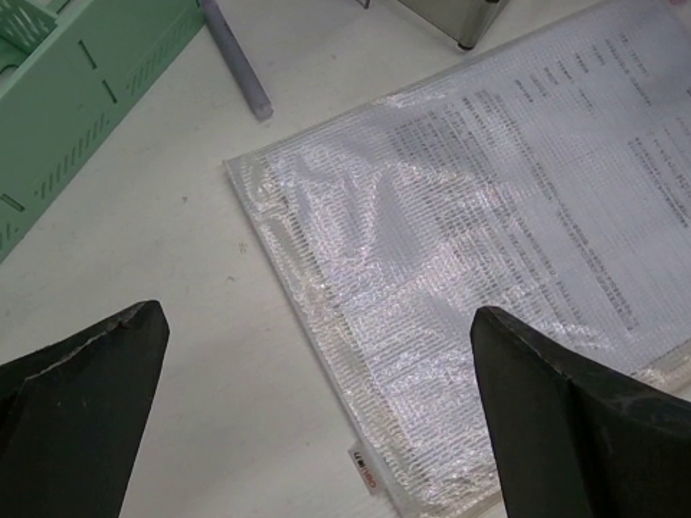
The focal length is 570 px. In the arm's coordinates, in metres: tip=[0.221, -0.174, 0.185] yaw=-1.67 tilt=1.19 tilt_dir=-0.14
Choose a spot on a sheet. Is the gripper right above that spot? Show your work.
Sheet: at (565, 193)
Spot straight below the gripper: (297, 375)
Gap right in the picture: about 0.162 m
Gap up in the picture: about 0.112 m
Picture right, in the arm's axes = (cos(yaw), sin(yaw)) = (cos(-1.67), sin(-1.67)) = (-0.099, -0.995)
Picture up, in the arm's axes = (-sin(yaw), cos(yaw)) = (0.995, -0.099)
Move = gap right * picture right + gap up * picture up = 0.162 * (-0.099, -0.995) + 0.112 * (0.995, -0.099) = (0.095, -0.172) m
Goal = tip + move = (0.221, -0.174) + (0.095, -0.172) = (0.316, -0.346) m
Length of the move = sqrt(0.095^2 + (-0.172)^2) = 0.196 m
Lined up (within 0.02 m)? 0.196 >= 0.02, so no
